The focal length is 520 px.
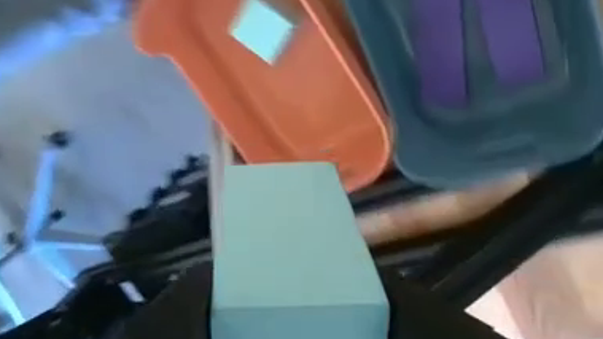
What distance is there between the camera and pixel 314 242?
9.9 cm

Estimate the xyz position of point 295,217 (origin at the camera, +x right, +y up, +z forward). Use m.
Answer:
(-0.002, -0.010, 0.107)

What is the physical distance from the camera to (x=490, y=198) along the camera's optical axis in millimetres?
342

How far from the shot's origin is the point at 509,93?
30.1 cm

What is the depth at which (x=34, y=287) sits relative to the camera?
1.74 m

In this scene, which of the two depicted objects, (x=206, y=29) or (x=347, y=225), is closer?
(x=347, y=225)

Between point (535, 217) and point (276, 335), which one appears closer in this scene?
point (276, 335)

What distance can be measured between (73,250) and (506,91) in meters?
1.66

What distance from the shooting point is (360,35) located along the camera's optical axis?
0.28 metres

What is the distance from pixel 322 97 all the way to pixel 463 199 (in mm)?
114

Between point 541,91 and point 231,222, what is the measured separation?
24.6 cm

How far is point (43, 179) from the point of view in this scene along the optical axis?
5.211 feet

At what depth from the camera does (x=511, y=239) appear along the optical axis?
255mm

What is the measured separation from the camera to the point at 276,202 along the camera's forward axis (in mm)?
113

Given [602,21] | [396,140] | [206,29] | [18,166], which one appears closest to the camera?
[602,21]

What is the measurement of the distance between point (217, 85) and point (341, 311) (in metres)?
0.27

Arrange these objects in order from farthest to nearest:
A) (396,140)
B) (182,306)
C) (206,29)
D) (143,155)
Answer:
(143,155)
(206,29)
(396,140)
(182,306)

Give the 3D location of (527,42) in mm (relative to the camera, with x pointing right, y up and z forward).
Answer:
(115, 65, 279)

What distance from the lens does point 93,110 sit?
145.4 centimetres

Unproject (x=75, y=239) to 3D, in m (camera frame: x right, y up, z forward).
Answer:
(-0.763, -0.235, 1.657)

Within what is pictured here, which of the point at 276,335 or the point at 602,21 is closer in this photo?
the point at 276,335

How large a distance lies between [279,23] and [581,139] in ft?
0.54

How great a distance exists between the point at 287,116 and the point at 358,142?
0.05 meters
